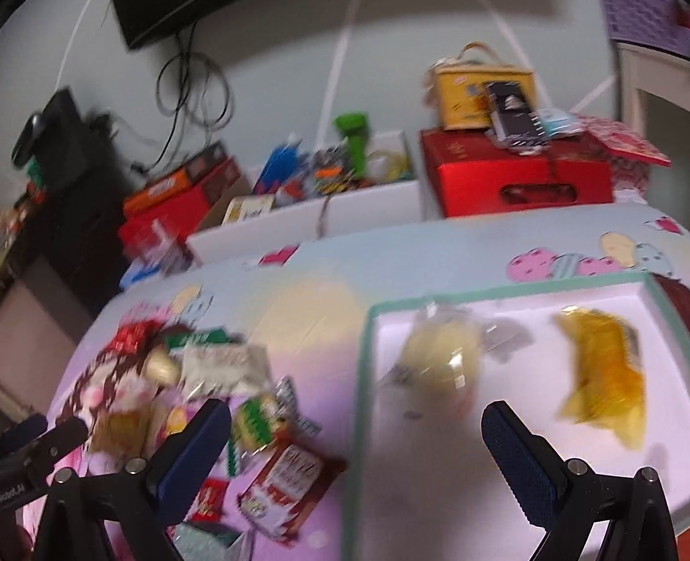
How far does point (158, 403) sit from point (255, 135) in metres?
0.64

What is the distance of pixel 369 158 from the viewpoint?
501 mm

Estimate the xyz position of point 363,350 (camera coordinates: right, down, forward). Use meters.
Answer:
(0.014, 0.055, 0.235)

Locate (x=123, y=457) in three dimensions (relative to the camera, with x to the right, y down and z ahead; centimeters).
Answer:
(-25.3, 18.8, 22.6)

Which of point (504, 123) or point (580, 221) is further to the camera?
point (504, 123)

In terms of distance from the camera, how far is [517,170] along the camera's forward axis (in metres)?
0.40

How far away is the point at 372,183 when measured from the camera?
54.8 centimetres

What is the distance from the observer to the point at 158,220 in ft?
1.99

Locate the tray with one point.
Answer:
[683, 345]

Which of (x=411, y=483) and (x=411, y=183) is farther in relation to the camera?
(x=411, y=183)

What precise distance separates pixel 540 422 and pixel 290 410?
0.639ft

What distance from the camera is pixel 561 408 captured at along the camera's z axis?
0.538ft

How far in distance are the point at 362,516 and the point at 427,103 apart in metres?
0.73

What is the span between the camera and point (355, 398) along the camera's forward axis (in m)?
0.23

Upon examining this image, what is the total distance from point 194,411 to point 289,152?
1.864 ft

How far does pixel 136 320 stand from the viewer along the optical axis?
1.361 ft

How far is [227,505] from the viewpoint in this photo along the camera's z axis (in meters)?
0.18

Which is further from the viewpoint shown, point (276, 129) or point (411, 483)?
point (276, 129)
